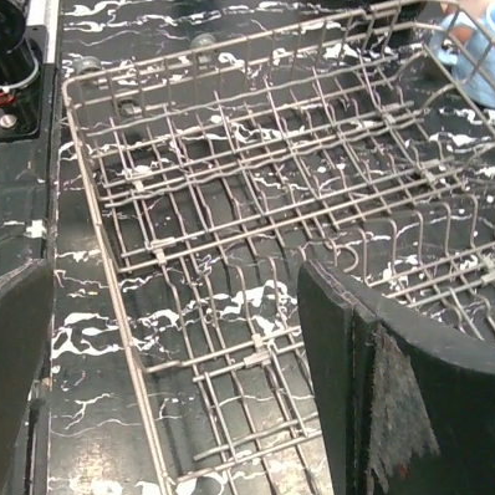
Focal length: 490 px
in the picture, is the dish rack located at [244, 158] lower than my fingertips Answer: no
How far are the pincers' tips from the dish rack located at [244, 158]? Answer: 0.396m
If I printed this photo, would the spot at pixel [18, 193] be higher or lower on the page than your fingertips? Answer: higher
